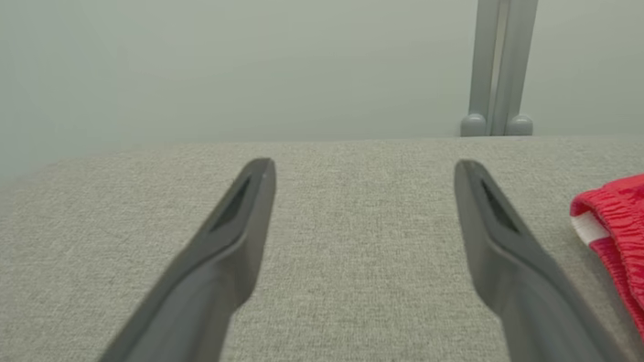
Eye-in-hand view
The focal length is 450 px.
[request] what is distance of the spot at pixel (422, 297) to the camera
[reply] 9.1 inches.
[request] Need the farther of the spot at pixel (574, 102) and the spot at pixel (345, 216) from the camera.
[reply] The spot at pixel (574, 102).
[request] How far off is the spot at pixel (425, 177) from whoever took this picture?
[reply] 12.8 inches.
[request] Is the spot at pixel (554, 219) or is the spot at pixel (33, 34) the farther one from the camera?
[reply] The spot at pixel (33, 34).
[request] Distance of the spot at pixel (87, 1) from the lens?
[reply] 25.0 inches.
